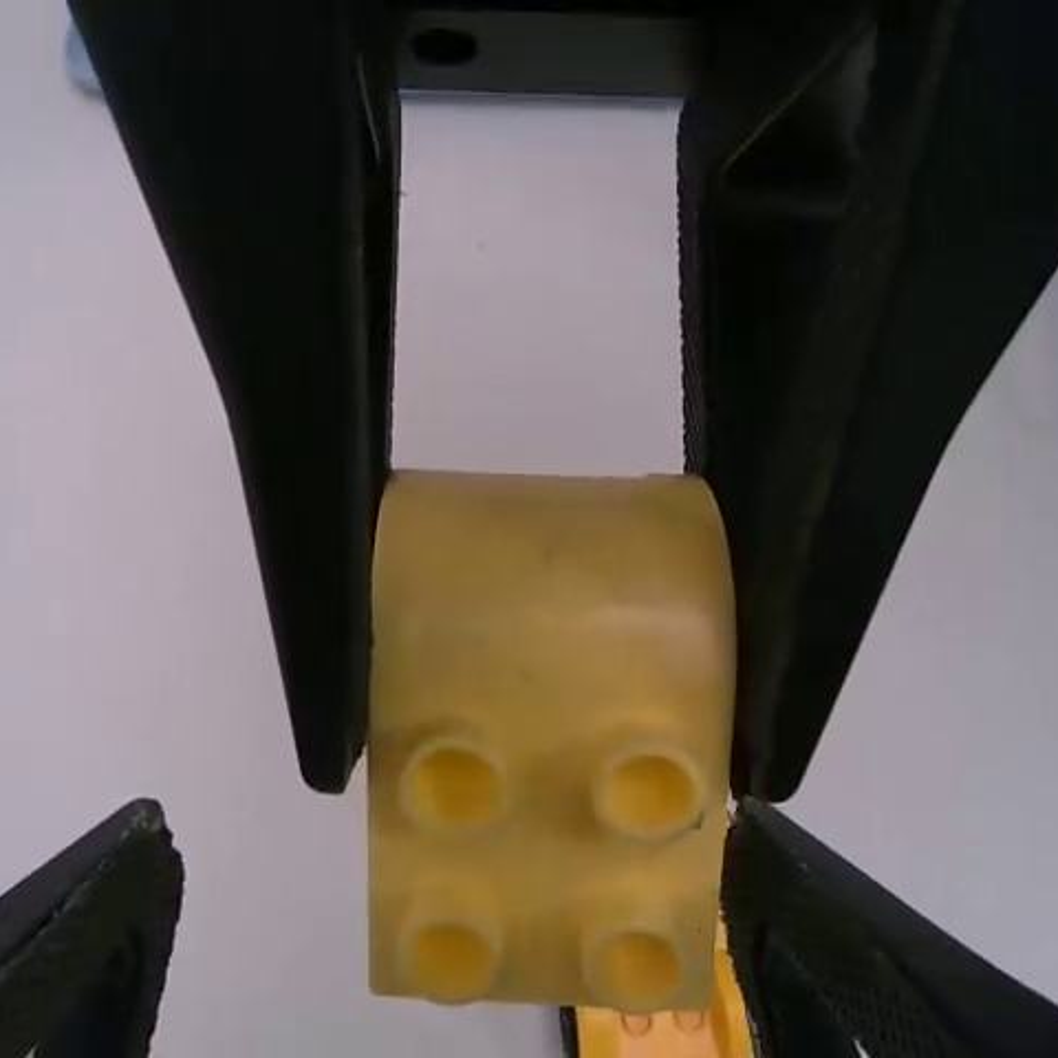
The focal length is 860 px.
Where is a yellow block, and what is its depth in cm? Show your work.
Position in the image: (554, 677)
Endpoints: (544, 1002), (557, 479)
Size in the image = sqrt((557 - 544)^2 + (1002 - 479)^2) = 523 px
True size ≈ 4.8 cm
Depth = focal length * true size / size in the image = 860 * 4.8 / 523 = 7.9 cm
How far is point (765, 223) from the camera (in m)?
0.089
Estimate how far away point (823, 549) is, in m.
0.063
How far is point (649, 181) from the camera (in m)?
0.430
